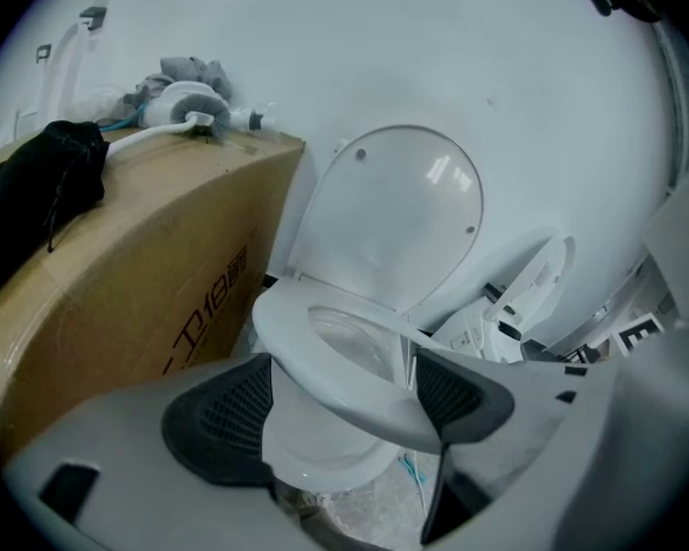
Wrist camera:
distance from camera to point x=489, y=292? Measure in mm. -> approx. 720 millimeters
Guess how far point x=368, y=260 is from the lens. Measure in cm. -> approx. 38.5 centimeters
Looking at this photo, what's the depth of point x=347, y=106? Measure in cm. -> approx. 35.2 centimeters
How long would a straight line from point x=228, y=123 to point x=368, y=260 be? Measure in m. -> approx. 0.401 meters
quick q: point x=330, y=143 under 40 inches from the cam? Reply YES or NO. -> YES
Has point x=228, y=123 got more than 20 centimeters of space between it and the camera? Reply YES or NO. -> YES
